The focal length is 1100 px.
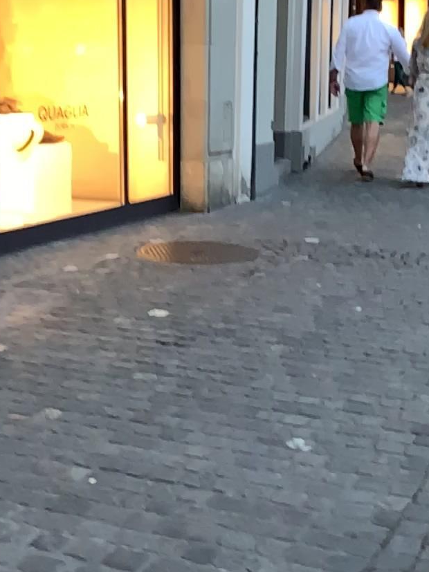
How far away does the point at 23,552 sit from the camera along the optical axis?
2953mm

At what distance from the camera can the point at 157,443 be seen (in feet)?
12.3

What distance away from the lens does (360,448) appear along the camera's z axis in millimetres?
3729

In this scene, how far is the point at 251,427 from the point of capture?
3915 mm

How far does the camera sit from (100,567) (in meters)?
2.88

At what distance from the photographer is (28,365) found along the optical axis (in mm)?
4514

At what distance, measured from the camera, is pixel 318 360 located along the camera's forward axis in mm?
4687
